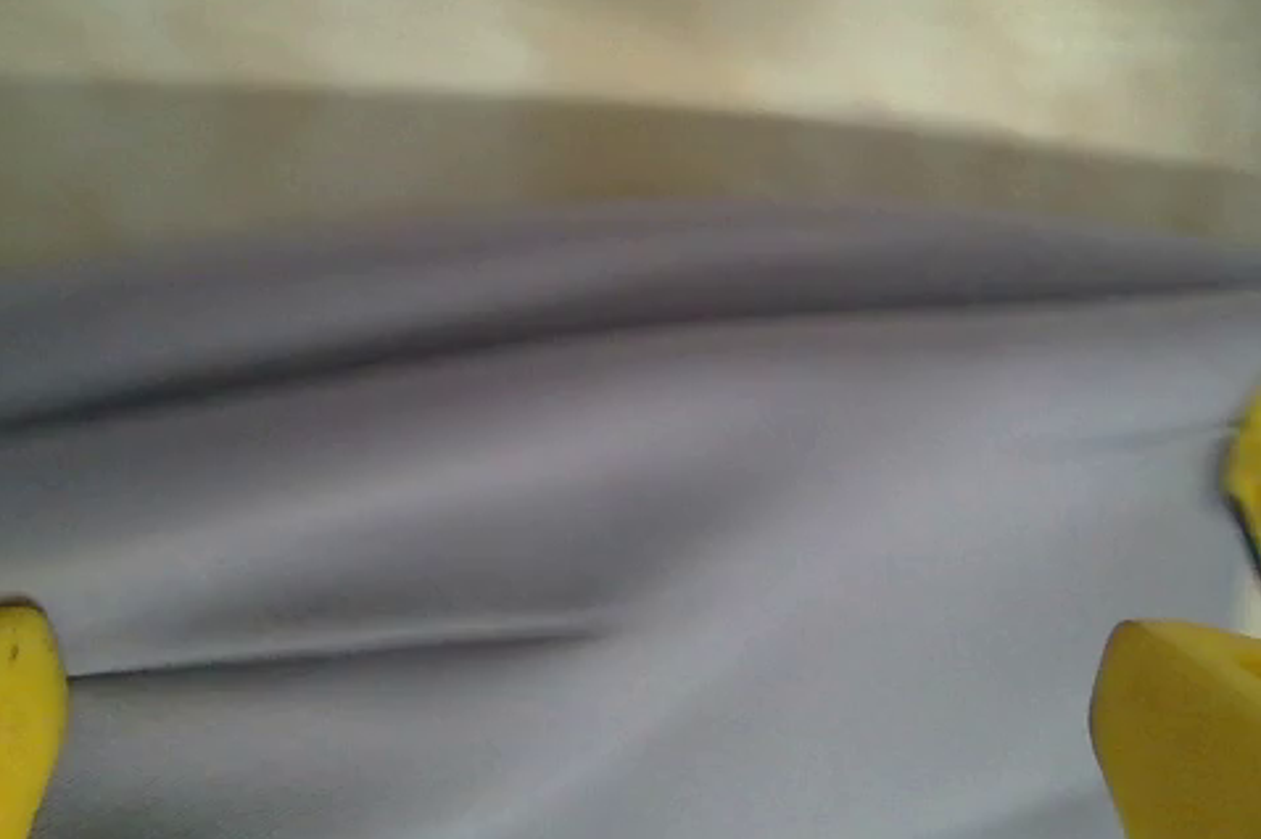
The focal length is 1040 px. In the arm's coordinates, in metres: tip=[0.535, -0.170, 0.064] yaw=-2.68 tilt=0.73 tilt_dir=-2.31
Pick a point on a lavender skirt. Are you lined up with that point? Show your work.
Lavender skirt: at (586, 521)
Where the gripper would land, going straight down: (408, 551)
Gap right in the picture ≈ 0.025 m
Gap up in the picture ≈ -0.004 m
Picture right, in the arm's axes = (cos(yaw), sin(yaw)) = (cos(-2.68), sin(-2.68)) = (-0.895, -0.445)
Picture up, in the arm's axes = (-sin(yaw), cos(yaw)) = (0.445, -0.895)
Move = gap right × picture right + gap up × picture up = 0.025 × (-0.895, -0.445) + (-0.004) × (0.445, -0.895) = (-0.024, -0.008) m
Target = tip + move = (0.535, -0.170) + (-0.024, -0.008) = (0.511, -0.178) m
Distance to move = √((-0.024)² + (-0.008)²) = 0.025 m
Lined up (within 0.02 m)? 0.025 ≥ 0.02, so no
